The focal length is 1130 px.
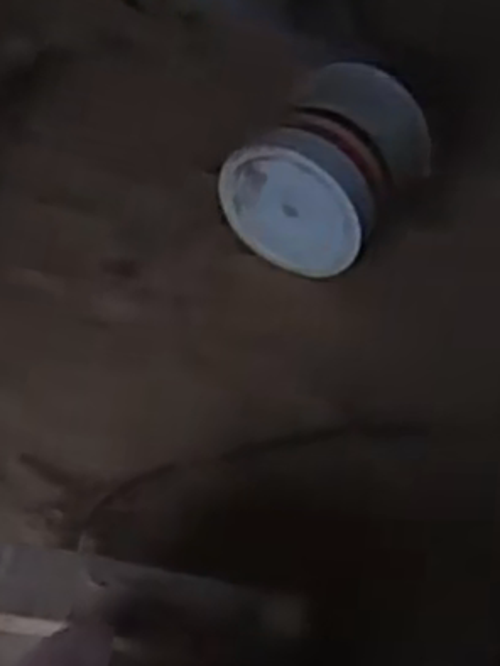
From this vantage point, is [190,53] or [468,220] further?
[190,53]

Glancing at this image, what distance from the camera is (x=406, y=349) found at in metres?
1.216

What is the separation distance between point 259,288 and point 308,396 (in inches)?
6.60

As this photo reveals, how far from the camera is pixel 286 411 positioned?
1172mm

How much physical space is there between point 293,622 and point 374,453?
36.0cm

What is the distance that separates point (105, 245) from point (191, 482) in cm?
36.5

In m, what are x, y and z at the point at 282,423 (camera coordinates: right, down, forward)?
(0.034, 0.093, 1.165)

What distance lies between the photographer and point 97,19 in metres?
1.514

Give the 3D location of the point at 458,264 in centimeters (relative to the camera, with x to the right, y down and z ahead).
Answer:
(23.8, -7.8, 128.0)

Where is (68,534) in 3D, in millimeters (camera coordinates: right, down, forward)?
(-163, 181, 1021)

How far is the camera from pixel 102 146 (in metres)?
1.420

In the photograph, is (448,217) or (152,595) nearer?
(152,595)

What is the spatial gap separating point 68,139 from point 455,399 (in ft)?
1.962

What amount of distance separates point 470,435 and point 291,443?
18.2cm

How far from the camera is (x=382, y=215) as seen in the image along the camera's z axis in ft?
4.265

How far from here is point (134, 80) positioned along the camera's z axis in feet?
4.899

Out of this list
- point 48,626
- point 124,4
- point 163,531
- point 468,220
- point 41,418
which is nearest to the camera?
point 48,626

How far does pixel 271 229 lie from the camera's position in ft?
4.171

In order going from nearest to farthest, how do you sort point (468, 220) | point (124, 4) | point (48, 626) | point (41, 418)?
point (48, 626) → point (41, 418) → point (468, 220) → point (124, 4)

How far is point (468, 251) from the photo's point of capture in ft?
4.246

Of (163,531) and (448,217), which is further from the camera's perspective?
(448,217)

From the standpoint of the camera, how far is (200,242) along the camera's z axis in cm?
134.2

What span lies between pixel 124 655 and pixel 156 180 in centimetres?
74.4
